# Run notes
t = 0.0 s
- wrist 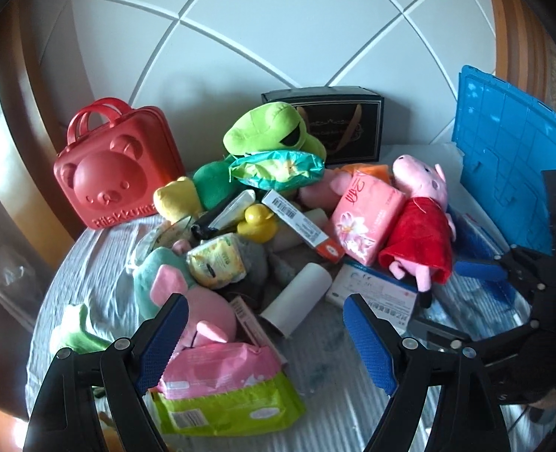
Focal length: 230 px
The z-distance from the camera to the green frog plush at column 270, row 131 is 32.4 cm.
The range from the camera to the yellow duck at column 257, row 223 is 30.5 cm.
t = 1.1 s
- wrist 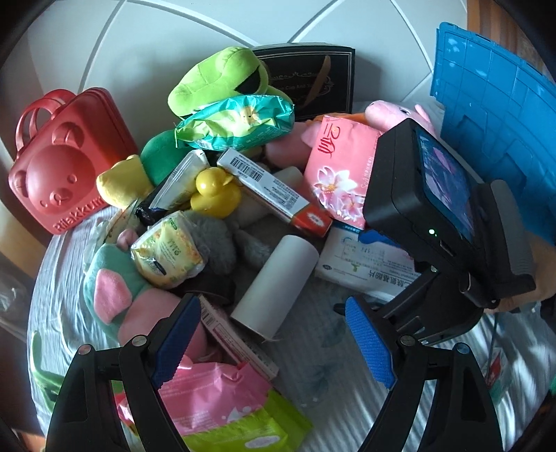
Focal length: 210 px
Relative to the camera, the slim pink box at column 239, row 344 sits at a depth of 16.6 cm.
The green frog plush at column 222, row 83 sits 19.7 cm from the camera.
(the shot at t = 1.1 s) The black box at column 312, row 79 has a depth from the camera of 33.9 cm.
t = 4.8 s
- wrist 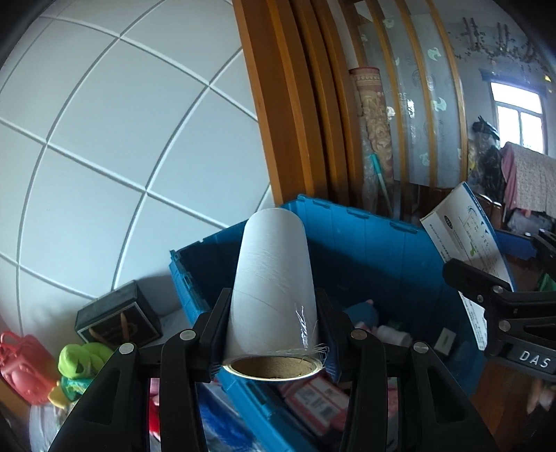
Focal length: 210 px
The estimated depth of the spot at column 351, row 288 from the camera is 55.1 cm.
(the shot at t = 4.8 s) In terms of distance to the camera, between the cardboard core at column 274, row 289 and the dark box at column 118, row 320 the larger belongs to the dark box.
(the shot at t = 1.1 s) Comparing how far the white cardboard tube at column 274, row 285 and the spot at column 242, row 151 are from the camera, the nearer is the white cardboard tube at column 274, row 285.
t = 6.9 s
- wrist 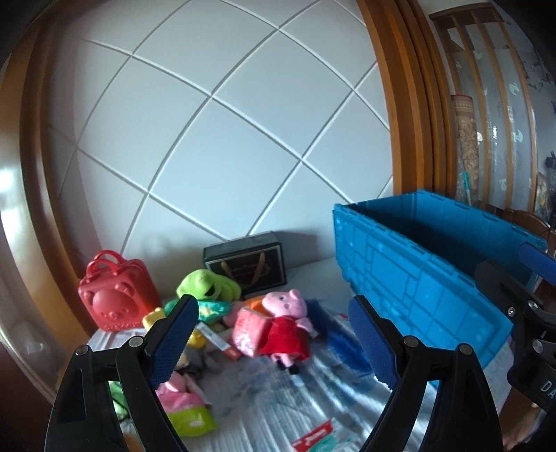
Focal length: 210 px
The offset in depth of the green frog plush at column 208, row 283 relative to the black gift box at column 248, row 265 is -17.6 cm.
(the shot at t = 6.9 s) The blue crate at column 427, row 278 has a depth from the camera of 28.8 cm.
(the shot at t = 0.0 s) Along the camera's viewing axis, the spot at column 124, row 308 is 31.3 cm out.
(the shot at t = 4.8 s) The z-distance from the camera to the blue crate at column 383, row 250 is 42.8 cm.
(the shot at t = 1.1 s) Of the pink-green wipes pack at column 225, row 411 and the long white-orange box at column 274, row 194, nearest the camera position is the pink-green wipes pack.
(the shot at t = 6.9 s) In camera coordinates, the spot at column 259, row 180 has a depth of 78.6 cm.
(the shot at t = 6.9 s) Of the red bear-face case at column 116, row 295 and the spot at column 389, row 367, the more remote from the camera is the red bear-face case at column 116, row 295.
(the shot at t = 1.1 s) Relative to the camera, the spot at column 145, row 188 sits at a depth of 26.3 cm.
